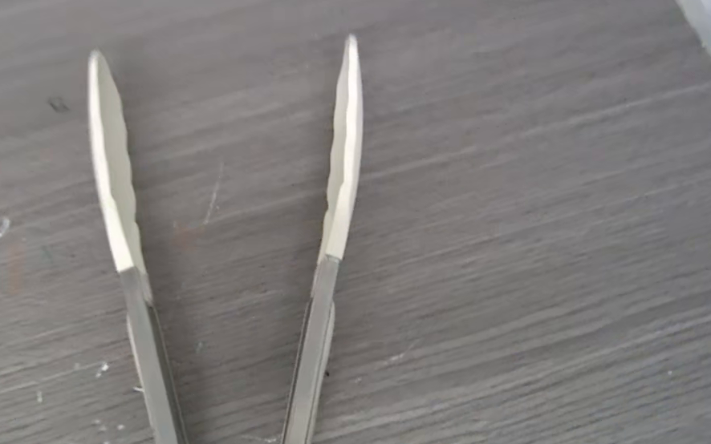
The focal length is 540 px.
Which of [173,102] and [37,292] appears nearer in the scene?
[37,292]

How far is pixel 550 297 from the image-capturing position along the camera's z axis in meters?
0.238

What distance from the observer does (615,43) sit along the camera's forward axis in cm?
28.6

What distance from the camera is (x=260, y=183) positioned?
230 millimetres

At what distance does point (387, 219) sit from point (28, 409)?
6.31 inches

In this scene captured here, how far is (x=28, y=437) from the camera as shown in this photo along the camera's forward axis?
0.180 metres

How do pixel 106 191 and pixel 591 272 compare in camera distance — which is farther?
pixel 591 272

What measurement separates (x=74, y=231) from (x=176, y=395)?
0.079m

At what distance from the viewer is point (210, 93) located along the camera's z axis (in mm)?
240

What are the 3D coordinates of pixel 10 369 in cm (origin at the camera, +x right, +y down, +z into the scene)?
(-13.4, 5.4, 18.6)

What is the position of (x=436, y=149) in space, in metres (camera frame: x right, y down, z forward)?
(0.032, -0.029, 0.251)

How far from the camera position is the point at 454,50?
0.885 feet

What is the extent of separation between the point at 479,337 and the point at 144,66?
18.3cm

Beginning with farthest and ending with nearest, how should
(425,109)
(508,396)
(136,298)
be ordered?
1. (425,109)
2. (508,396)
3. (136,298)

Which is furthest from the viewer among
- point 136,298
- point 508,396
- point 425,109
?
point 425,109

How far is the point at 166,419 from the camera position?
7.09 inches

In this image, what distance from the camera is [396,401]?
0.695 ft

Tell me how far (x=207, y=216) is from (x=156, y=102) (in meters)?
0.058

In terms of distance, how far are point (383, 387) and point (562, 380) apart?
69 mm

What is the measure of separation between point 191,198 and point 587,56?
0.193 m

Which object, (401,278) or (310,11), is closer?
(401,278)

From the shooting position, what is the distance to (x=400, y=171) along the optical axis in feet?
0.801

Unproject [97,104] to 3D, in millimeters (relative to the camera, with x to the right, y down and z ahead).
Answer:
(-99, -43, 192)
